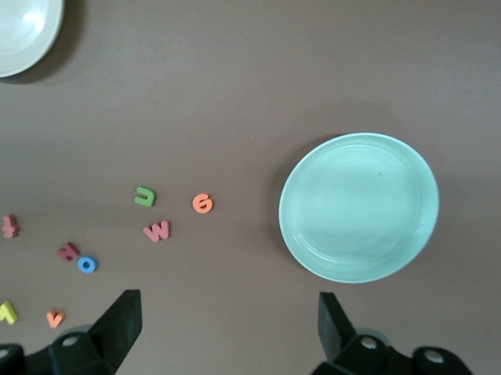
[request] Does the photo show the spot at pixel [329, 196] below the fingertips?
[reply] No
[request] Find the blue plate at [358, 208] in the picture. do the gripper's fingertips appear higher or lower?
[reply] Lower
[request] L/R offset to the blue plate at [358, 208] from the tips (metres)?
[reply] Right by 0.154 metres
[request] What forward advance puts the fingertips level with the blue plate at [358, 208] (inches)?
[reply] 9.3 inches
